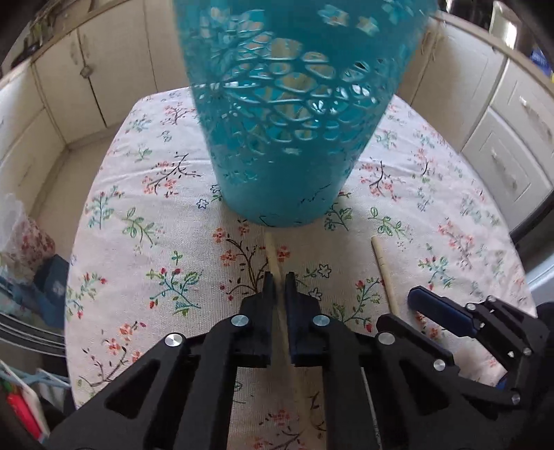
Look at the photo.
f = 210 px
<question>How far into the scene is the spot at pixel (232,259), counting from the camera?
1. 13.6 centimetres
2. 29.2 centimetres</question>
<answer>1</answer>
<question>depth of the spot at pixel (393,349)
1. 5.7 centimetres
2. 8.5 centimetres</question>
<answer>1</answer>
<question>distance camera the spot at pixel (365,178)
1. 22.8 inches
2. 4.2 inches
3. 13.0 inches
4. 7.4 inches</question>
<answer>4</answer>
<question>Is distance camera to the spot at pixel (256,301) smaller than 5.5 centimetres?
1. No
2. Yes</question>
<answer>1</answer>
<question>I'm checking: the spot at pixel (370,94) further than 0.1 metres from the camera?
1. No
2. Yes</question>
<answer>1</answer>
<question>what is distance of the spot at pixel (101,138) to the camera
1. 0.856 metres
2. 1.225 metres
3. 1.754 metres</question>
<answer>1</answer>
